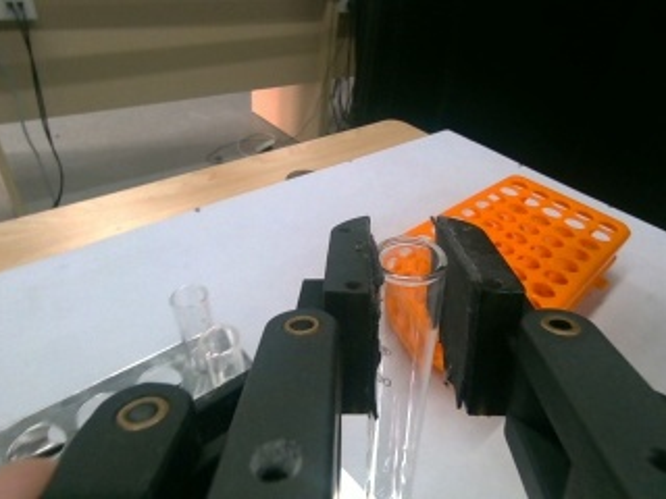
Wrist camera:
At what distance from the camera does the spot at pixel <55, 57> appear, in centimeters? 128.5 cm, roughly.
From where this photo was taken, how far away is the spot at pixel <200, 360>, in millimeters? 209 mm.
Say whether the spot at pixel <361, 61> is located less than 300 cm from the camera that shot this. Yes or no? yes
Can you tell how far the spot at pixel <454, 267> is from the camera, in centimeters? Maybe 9.0 cm.
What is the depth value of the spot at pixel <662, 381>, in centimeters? Roughly 31.5 cm from the viewpoint.
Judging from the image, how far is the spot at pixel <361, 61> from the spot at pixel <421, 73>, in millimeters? Straight line: 197 mm.
